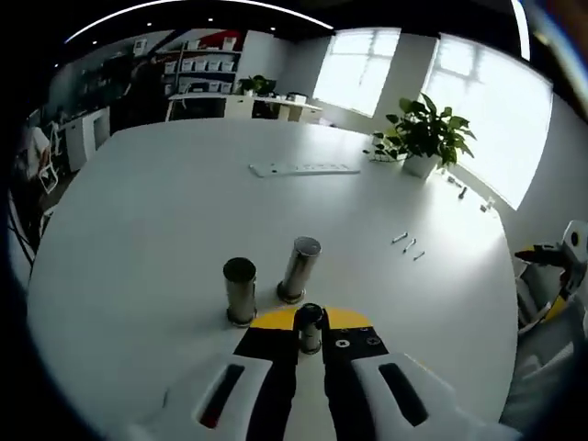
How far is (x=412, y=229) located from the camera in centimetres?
33.5

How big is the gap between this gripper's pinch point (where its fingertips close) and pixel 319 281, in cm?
7.8

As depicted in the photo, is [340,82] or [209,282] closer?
[209,282]

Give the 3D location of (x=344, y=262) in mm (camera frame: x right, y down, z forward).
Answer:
(45, 45, 224)

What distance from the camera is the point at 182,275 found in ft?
0.501

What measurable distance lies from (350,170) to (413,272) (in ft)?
1.063

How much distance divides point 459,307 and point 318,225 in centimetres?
25.0

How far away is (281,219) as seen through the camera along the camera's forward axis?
259mm

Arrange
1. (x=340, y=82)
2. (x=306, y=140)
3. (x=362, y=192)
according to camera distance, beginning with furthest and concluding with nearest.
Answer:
(x=340, y=82), (x=306, y=140), (x=362, y=192)

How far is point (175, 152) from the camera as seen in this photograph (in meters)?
0.350

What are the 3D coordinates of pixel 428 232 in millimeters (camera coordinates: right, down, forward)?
(250, 18, 343)

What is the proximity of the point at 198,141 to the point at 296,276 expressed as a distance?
1.537 feet

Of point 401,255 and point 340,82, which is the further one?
point 340,82

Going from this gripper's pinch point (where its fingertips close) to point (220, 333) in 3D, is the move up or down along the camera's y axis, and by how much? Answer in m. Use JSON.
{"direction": "down", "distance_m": 0.027}

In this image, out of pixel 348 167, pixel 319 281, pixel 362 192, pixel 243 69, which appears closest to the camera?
pixel 319 281

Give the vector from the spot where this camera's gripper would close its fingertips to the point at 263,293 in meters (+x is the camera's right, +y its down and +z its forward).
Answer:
(-0.043, 0.005, 0.051)

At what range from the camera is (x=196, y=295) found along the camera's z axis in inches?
5.64

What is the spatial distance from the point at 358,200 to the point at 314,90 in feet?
13.504

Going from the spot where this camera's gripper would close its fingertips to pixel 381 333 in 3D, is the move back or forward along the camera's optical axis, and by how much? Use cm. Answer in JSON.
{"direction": "forward", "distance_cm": 4.1}

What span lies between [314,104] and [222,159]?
392.1 centimetres

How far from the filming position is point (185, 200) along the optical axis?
0.768 ft

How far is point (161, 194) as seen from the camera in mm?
230

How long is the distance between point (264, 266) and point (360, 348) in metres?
0.140

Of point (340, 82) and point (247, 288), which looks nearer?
point (247, 288)

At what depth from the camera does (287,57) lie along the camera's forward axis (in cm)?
369.1

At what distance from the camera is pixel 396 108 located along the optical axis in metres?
2.157

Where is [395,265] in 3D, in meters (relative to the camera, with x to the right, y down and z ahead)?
(0.120, 0.057, 0.240)
